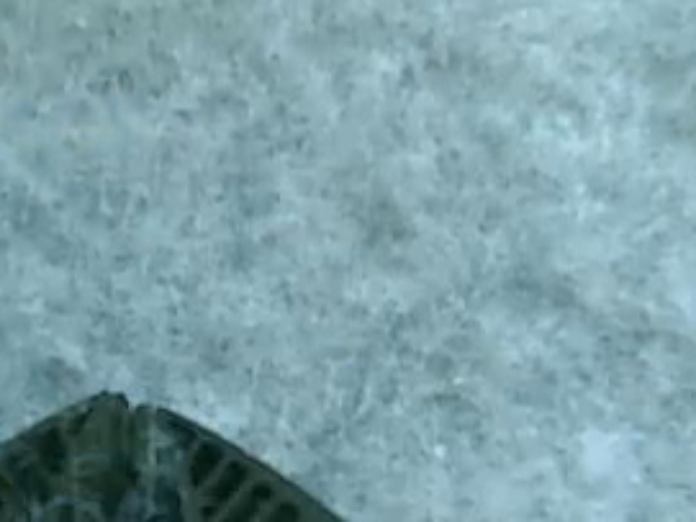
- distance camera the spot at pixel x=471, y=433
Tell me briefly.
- From where the picture was taken, the spot at pixel x=471, y=433 is about 14.1 centimeters away.
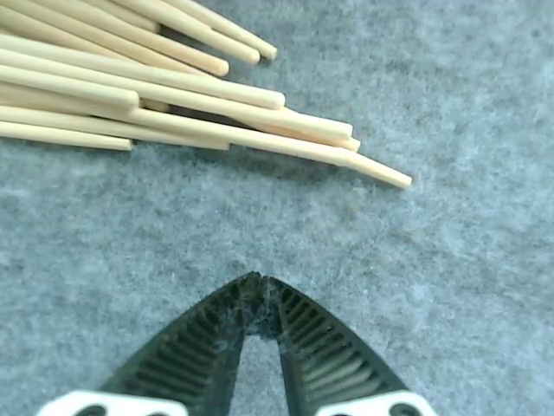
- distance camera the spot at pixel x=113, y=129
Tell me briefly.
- From where the picture was taken, the spot at pixel x=113, y=129 is about 14.3 centimeters away.
